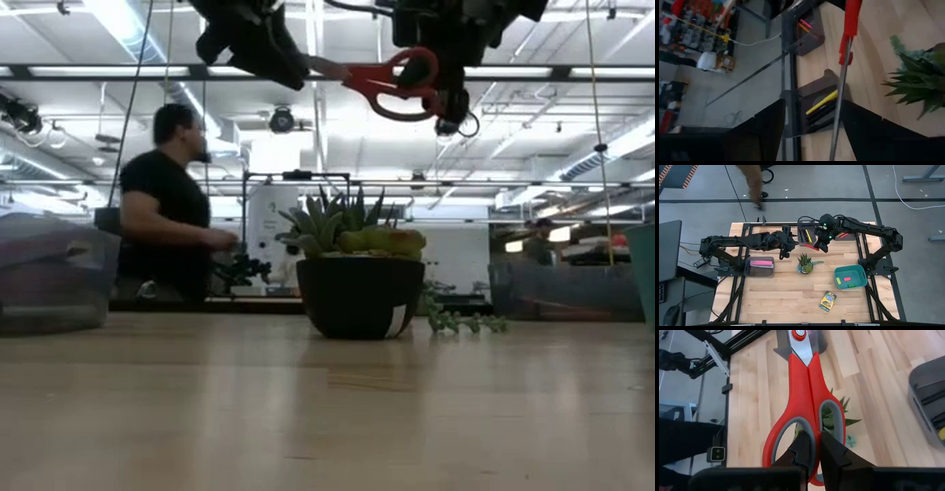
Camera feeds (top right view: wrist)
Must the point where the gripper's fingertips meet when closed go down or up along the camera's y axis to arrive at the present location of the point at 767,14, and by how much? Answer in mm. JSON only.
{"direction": "up", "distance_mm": 113}

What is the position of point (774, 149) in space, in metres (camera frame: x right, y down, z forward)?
(-0.015, 0.037, 0.078)

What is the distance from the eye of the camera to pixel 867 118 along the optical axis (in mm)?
73

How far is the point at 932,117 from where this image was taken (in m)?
0.254

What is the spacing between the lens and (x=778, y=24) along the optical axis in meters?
2.617

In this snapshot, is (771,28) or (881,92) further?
(771,28)

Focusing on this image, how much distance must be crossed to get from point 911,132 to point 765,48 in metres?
2.789

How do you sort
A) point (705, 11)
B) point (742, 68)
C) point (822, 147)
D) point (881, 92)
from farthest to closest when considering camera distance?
point (705, 11)
point (742, 68)
point (822, 147)
point (881, 92)

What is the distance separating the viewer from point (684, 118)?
4883mm

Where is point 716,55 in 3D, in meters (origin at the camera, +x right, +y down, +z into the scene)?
(-2.109, -0.652, 3.520)

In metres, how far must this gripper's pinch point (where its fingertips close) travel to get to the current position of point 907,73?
0.179

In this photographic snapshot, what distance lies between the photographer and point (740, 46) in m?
3.610

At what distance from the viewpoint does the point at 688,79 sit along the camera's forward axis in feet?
15.513

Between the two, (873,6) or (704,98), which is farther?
(704,98)

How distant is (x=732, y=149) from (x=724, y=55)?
13.056ft

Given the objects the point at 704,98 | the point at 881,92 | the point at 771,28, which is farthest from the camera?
the point at 704,98

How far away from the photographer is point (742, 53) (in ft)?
11.031

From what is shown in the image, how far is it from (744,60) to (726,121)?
132.8 centimetres

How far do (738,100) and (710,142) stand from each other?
3.071 m

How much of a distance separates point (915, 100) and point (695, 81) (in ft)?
20.668

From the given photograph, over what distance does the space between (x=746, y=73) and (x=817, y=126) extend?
9.279ft

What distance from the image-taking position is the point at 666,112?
4274 mm

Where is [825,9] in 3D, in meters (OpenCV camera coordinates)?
(0.082, -0.265, 0.526)

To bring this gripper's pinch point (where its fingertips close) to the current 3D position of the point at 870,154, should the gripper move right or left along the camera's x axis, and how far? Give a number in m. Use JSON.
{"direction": "right", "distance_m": 0.023}

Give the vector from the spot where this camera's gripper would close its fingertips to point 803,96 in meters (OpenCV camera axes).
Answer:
(-0.009, 0.029, 0.368)

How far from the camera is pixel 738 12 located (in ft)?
14.527
